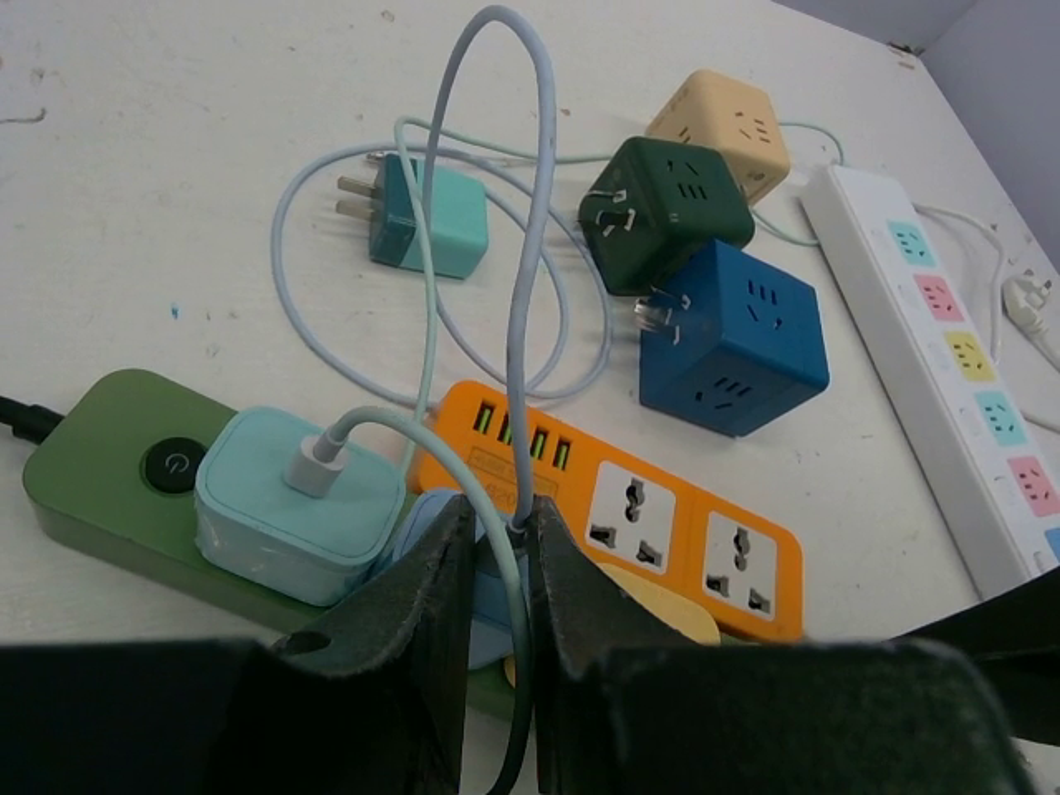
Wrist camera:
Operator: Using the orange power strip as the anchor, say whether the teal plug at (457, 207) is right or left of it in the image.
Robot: left
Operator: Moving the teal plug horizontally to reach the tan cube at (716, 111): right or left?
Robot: right
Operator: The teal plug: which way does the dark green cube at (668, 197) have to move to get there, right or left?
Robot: left
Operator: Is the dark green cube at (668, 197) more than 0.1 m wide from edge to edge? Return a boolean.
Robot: false
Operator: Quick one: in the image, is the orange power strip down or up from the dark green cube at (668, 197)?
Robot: down
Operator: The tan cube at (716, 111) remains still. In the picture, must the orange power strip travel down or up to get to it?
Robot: up
